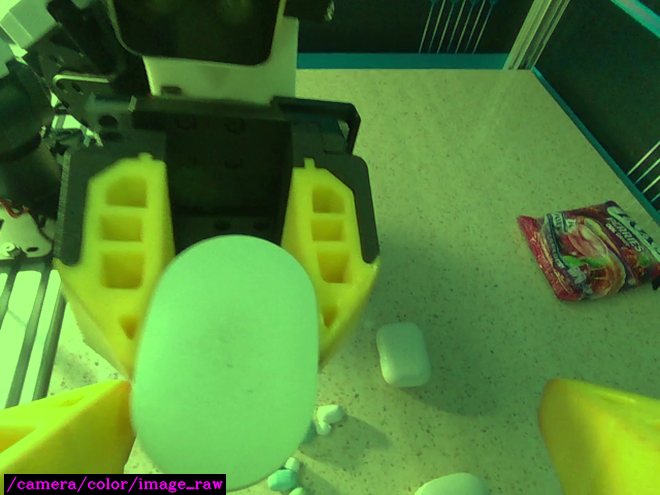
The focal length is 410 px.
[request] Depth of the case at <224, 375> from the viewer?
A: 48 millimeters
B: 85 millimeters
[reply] B
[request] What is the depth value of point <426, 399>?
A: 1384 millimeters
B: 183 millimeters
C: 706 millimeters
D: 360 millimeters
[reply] D
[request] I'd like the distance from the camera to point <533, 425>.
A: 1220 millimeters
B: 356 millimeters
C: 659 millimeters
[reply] B
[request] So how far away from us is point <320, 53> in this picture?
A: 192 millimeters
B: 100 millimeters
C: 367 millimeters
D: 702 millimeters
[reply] D
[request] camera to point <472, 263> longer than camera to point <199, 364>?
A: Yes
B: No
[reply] A
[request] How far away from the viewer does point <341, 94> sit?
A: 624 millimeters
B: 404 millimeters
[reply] A
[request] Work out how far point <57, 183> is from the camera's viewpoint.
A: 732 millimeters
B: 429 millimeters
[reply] B
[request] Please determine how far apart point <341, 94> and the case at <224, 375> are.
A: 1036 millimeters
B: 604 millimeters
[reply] B
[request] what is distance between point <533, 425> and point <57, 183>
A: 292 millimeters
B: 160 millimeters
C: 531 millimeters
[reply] C
